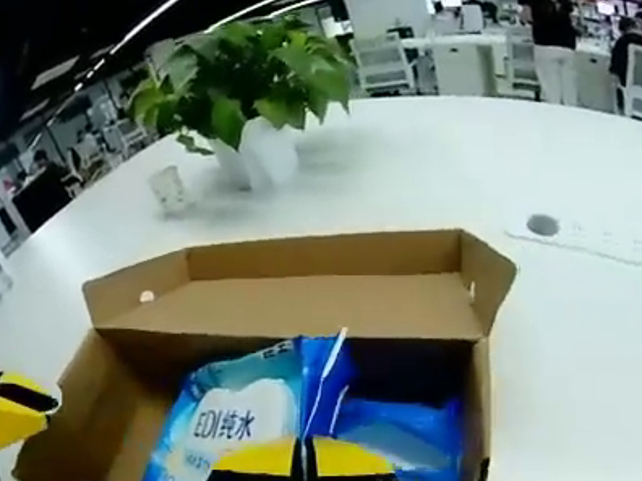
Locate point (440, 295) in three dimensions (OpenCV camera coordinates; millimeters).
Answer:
(85, 38, 231)

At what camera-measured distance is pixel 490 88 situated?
8.584 feet

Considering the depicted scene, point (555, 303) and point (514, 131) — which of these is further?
point (514, 131)

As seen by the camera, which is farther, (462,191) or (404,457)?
(462,191)

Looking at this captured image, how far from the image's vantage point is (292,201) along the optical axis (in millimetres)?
530

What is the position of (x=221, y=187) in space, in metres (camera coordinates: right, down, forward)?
(-0.203, -0.113, 0.680)

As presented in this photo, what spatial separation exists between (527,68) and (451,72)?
2.212 ft

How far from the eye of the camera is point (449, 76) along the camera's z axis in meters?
2.591

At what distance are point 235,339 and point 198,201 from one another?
511 mm

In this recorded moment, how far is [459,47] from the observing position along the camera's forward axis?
2.401 m

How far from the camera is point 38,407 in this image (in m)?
0.141

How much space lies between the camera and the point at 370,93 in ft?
9.920

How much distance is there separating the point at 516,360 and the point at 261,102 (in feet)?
1.456

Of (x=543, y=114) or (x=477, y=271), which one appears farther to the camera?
(x=543, y=114)

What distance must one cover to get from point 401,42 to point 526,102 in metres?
2.417

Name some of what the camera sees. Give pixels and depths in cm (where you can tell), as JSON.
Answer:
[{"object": "open cardboard shoe box", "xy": [326, 282]}, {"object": "potted plant", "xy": [245, 80], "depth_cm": 46.3}, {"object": "blue wipes pack", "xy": [229, 436]}]

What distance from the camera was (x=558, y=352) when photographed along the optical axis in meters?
0.214

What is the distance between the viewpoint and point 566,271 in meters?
0.276
